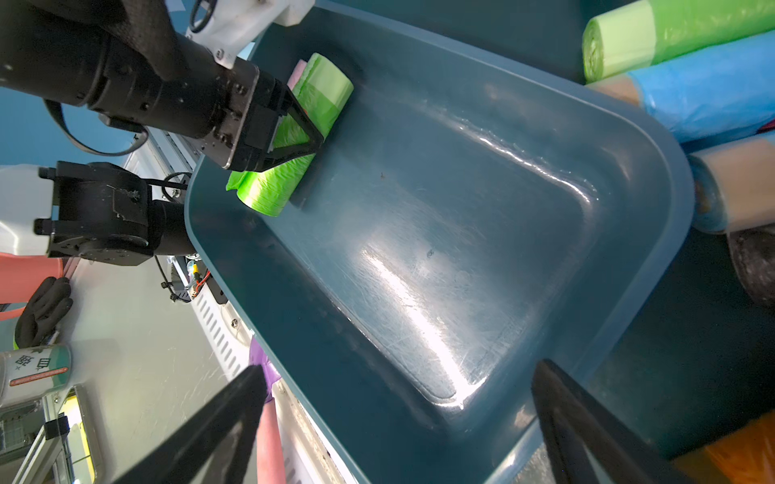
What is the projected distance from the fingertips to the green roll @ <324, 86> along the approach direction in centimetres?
21.6cm.
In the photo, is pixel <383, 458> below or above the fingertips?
Below.
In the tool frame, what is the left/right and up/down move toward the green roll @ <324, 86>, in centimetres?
6.4cm to the left / 8.7cm up.
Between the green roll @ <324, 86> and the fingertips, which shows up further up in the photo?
The green roll @ <324, 86>.
